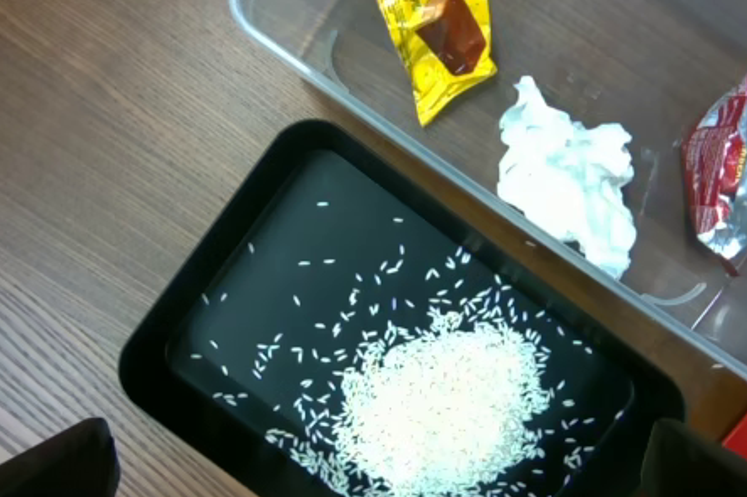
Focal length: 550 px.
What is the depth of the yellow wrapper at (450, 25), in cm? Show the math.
Physical span ≈ 5.4 cm
Edges: (391, 39), (490, 17)
Apparent span = √((490 − 391)² + (39 − 17)²) = 101 px
Depth = focal length × physical span / apparent span = 550 × 5.4 / 101 = 29.4 cm
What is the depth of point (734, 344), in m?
0.31
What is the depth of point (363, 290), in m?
0.33
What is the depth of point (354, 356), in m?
0.33
